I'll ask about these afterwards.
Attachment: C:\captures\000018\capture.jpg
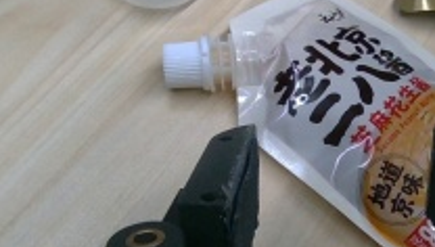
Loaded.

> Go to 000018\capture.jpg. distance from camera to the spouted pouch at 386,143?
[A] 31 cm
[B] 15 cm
B
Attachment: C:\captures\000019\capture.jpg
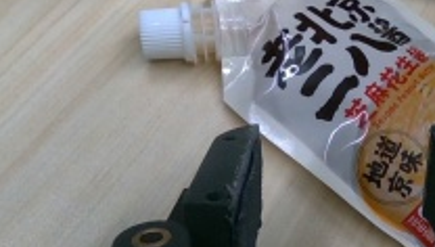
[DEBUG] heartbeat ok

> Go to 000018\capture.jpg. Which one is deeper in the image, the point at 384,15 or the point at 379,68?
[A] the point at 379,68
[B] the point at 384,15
B
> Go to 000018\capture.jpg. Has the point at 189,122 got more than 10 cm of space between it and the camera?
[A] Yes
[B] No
A
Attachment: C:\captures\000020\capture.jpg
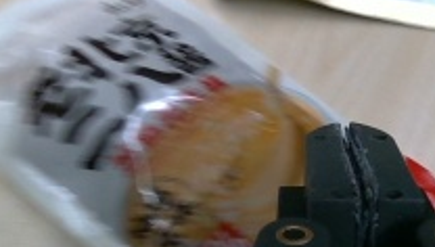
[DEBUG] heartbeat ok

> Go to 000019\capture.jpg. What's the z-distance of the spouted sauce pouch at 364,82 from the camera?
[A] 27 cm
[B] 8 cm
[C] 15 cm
C
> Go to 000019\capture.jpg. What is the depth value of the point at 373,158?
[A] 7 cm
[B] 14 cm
B
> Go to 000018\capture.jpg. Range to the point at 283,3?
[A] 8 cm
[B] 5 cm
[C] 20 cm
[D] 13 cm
C
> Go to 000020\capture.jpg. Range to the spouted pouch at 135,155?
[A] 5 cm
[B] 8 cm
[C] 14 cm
C
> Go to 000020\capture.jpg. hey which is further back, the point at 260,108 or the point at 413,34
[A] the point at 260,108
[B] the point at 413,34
B
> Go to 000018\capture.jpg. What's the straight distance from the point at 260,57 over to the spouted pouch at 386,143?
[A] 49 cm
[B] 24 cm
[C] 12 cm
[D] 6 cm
D
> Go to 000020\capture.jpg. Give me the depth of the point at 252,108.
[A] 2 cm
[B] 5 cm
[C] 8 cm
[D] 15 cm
D
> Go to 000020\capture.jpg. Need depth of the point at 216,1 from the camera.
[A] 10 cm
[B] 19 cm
B
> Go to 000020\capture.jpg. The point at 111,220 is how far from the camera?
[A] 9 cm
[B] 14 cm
B
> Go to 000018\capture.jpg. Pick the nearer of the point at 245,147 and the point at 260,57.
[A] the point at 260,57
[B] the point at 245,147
B
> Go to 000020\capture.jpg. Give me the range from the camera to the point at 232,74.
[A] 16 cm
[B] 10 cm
A
